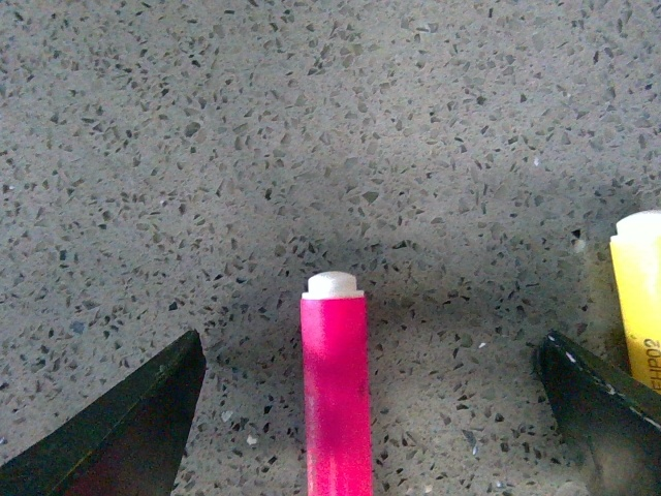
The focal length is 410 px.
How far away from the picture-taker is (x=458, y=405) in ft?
0.34

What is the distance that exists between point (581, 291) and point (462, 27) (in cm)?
7.6

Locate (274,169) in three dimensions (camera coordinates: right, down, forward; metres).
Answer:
(-0.015, -0.022, 0.109)

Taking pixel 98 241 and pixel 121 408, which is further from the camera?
pixel 98 241

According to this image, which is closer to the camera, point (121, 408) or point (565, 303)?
point (121, 408)

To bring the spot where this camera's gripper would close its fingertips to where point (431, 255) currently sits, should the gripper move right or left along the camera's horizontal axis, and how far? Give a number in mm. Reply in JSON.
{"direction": "right", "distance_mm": 18}

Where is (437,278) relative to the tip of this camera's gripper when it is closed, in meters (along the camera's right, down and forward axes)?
(0.019, -0.016, 0.005)

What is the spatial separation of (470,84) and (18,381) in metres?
0.14

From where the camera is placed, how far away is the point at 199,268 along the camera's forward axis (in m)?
0.11

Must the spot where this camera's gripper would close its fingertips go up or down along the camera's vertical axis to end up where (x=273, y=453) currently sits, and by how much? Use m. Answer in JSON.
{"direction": "down", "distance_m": 0.028}

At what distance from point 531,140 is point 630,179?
0.088 ft

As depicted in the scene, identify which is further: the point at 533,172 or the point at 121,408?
the point at 533,172

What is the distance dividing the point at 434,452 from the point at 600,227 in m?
0.07

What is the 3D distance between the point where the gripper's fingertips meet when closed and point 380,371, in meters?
0.01

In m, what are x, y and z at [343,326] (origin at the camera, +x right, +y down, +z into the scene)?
(0.003, 0.016, 0.089)

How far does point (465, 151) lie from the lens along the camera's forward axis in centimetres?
10.7

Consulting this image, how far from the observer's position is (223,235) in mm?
108

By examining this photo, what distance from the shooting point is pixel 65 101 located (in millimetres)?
112

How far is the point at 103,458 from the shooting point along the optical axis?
64 millimetres

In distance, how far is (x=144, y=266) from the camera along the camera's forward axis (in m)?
0.11

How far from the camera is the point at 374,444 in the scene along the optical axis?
10.4cm

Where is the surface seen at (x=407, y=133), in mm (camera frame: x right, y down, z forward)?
(20, -31, 108)

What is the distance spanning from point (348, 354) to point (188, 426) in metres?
0.04

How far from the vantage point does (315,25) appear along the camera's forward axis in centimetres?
11.2
